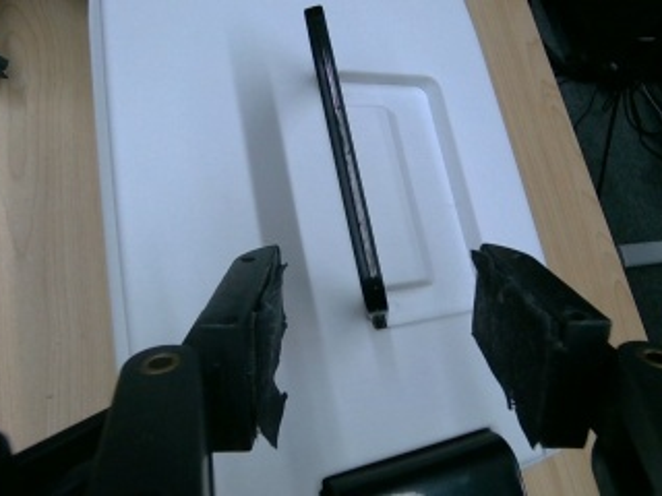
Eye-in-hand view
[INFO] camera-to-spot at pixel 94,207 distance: 11.4 inches
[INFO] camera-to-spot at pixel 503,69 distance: 17.8 inches
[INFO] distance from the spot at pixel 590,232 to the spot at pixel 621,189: 48.2 inches
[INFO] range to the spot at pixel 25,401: 9.9 inches
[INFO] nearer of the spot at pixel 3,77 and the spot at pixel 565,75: the spot at pixel 3,77
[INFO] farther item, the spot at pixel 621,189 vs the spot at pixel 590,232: the spot at pixel 621,189
